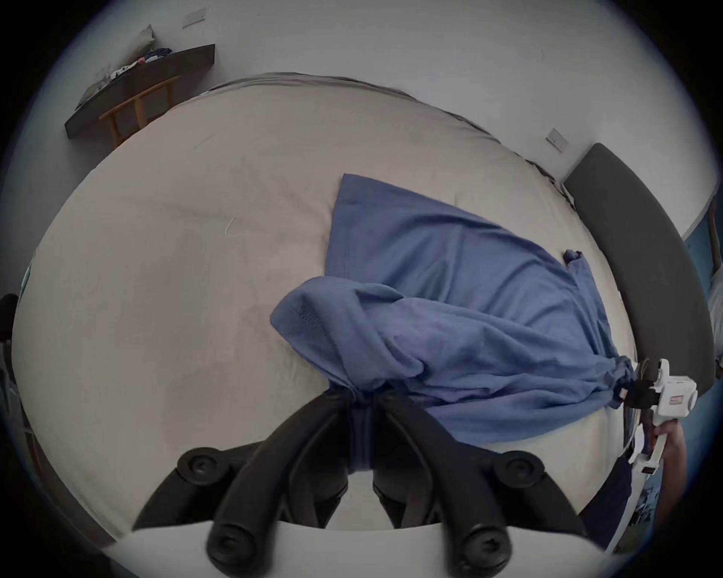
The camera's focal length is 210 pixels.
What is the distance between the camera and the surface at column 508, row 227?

Close to 0.325 meters.

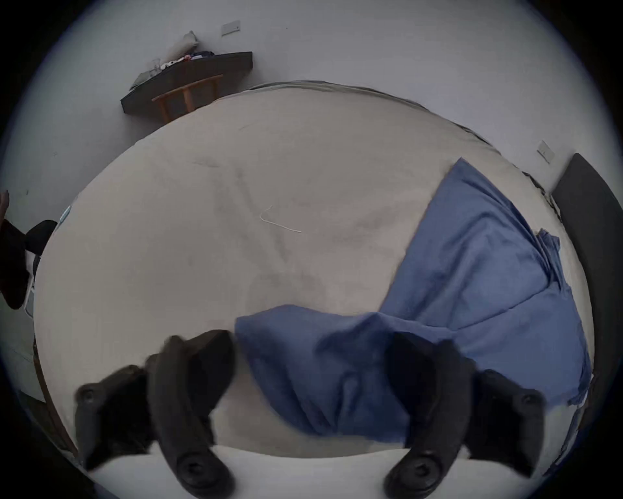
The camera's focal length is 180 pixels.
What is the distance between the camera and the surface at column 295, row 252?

Close to 0.134 meters.

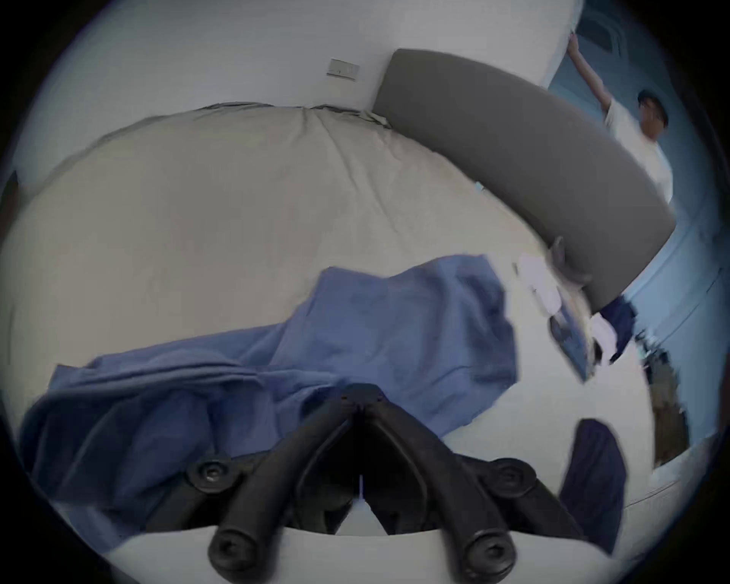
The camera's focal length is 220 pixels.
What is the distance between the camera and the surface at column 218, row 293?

Close to 0.151 meters.

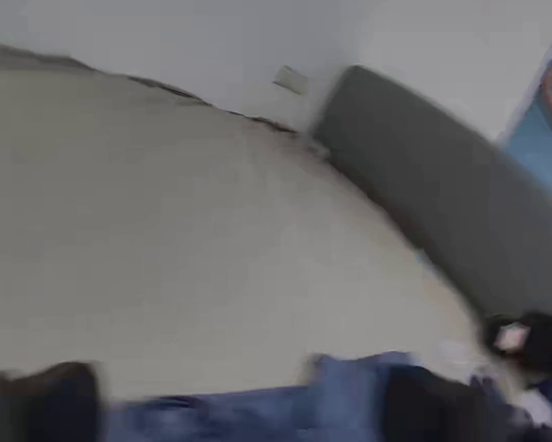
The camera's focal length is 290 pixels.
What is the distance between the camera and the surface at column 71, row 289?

Close to 0.289 meters.

